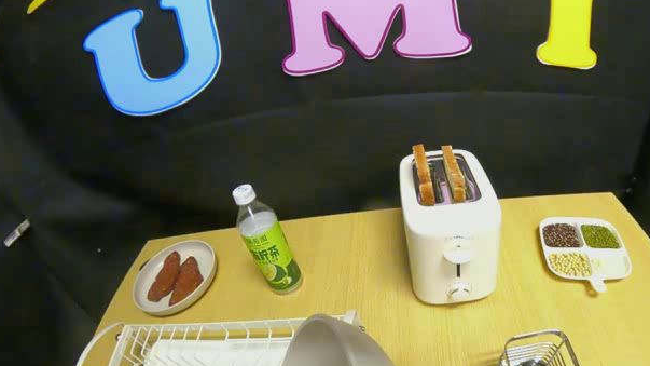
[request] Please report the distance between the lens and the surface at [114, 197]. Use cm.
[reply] 74.5 cm
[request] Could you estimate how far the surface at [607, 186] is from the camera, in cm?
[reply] 77.0 cm
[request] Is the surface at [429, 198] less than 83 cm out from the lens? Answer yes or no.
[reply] yes
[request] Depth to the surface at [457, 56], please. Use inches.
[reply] 23.6 in
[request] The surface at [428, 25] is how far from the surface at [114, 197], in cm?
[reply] 77.3 cm
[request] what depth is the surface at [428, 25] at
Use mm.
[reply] 566 mm
